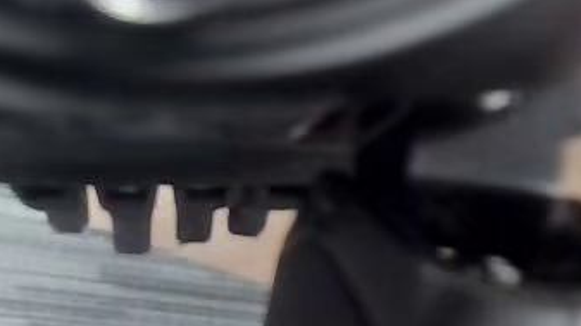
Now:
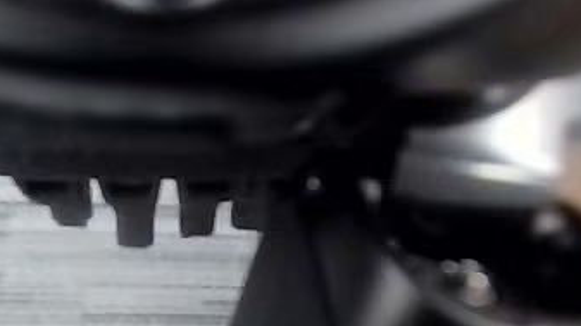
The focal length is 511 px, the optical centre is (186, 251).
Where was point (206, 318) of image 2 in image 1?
[16, 303]
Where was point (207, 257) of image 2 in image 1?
[28, 242]
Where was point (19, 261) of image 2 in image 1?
out of view
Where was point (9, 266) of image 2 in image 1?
out of view
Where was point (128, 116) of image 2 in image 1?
on the gripper
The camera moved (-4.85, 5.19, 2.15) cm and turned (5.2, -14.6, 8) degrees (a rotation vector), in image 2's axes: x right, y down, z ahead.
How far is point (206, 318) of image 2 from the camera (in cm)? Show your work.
Same point in image 1: (16, 303)
Lens distortion: small
Corrected for the turn = (16, 303) rotated by (-5.2, 14.6, -8) degrees = (162, 361)
Disparity in x = 162 - 206 = -44 px
Pixels from centre = 162 - 186 = -24 px
Depth = (focal length · move right - pixels from centre · move ahead) / disparity = (511 · (-4.85) - (-24) · 2.15) / (-44) = (-2478.35 - (-51.6)) / (-44) = -2426.75 / (-44) = 55.2 cm
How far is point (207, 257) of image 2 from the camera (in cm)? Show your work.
Same point in image 1: (28, 242)
Lens distortion: small
Corrected for the turn = (28, 242) rotated by (-5.2, 14.6, -8) degrees = (166, 300)
Disparity in y = 300 - 257 = 43 px
Pixels from centre = 300 - 251 = 49 px
Depth = (focal length · move down - pixels from centre · move ahead) / disparity = (511 · 5.19 - 49 · 2.15) / 43 = (2652.09 - 105.35) / 43 = 2546.74 / 43 = 59.2 cm
